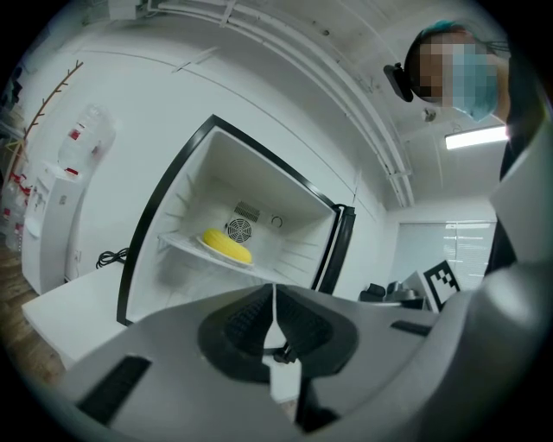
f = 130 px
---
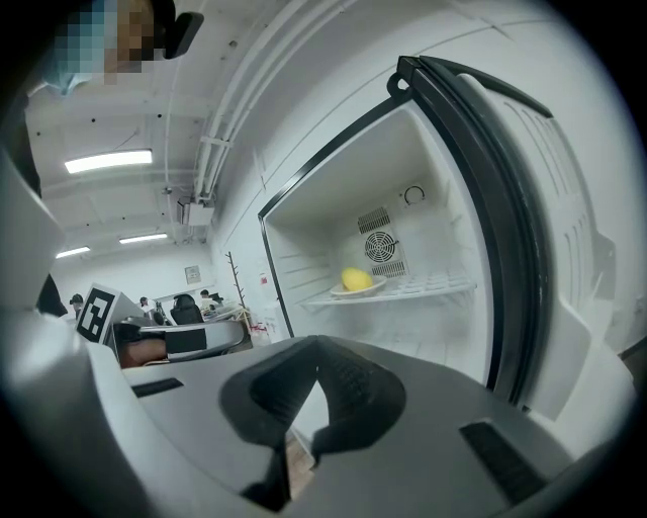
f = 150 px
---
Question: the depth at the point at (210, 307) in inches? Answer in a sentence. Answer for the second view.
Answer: Its depth is about 92.8in.

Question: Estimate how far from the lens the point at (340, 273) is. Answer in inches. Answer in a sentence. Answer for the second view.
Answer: I'd say 19.1in.

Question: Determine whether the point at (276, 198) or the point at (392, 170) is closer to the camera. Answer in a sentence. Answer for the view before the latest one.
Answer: Pretty sure it's the point at (276, 198).

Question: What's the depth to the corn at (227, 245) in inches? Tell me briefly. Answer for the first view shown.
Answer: Roughly 11.3in from the viewpoint.

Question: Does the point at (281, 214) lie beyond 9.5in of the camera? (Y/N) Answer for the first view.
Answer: Y.

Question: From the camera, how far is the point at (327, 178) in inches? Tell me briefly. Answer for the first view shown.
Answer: About 46.0in.

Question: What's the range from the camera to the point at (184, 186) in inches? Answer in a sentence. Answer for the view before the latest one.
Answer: It's roughly 8.7in from the lens.

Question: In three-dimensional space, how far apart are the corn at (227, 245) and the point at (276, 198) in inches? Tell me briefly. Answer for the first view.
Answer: 8.2in or so.

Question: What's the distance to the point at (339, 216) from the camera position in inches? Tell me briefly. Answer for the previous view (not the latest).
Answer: Close to 14.3in.

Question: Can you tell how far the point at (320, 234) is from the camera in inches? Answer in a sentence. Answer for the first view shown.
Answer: The point at (320, 234) sits about 14.4in away.

